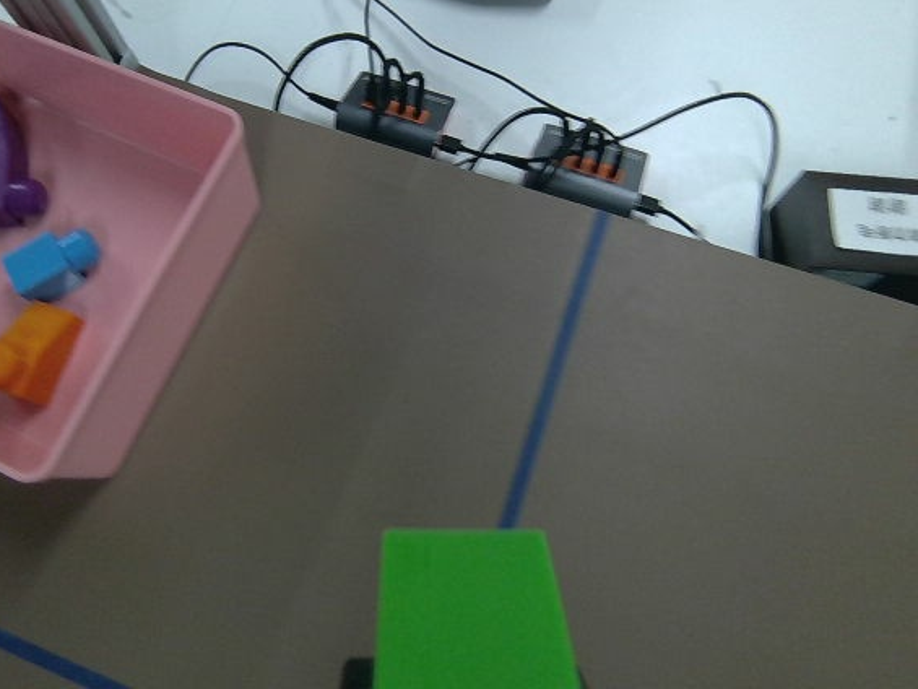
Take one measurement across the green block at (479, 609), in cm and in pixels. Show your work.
True size ≈ 3.2 cm
Edge pixels: (377, 609), (562, 609)
Size in pixels = 562 - 377 = 185 px
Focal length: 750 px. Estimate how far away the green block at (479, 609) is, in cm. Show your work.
Distance from the camera = focal length · true size / size in pixels = 750 · 3.2 / 185 = 13.0 cm
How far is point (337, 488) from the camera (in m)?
0.483
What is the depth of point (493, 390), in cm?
50.0
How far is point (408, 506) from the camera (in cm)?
47.8
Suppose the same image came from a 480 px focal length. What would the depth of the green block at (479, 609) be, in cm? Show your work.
Distance from the camera = focal length · true size / size in pixels = 480 · 3.2 / 185 = 8.3 cm
